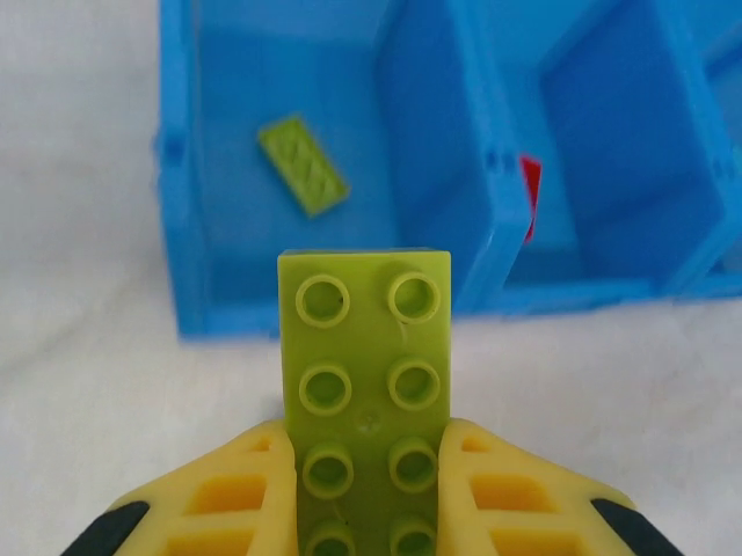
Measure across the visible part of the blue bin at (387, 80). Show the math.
Real size ≈ 15.8 cm
Edges: (161, 168), (516, 160)
Apparent size = √((516 - 161)² + (168 - 160)²) = 355 px
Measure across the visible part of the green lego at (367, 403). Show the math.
Real size ≈ 3.0 cm
Edges: (284, 403), (449, 403)
Apparent size = 449 - 284 = 165 px
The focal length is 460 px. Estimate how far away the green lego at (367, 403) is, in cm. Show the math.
Distance from the camera = focal length × real size / apparent size = 460 × 3.0 / 165 = 8.4 cm
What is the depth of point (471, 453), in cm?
7.6
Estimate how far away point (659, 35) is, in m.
0.288
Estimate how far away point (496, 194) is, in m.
0.210
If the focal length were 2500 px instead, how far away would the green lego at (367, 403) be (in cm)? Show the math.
Distance from the camera = focal length × real size / apparent size = 2500 × 3.0 / 165 = 45.5 cm
